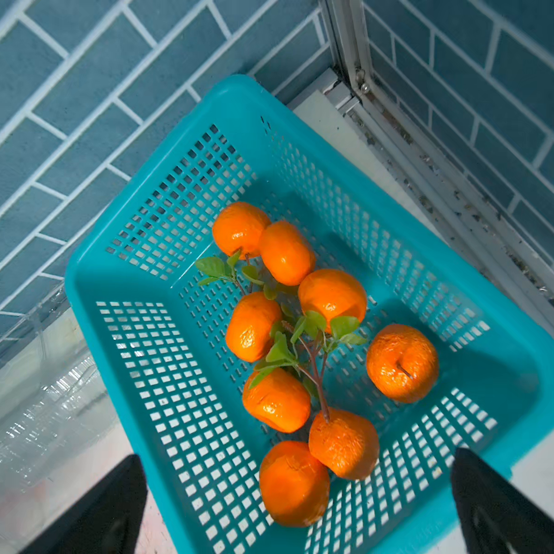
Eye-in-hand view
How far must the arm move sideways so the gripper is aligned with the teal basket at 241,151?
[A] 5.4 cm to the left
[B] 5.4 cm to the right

[A] 5.4 cm to the left

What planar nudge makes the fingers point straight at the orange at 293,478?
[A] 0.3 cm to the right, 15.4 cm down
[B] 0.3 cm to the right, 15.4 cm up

[A] 0.3 cm to the right, 15.4 cm down

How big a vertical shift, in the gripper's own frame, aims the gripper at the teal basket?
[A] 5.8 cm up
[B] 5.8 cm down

[A] 5.8 cm up

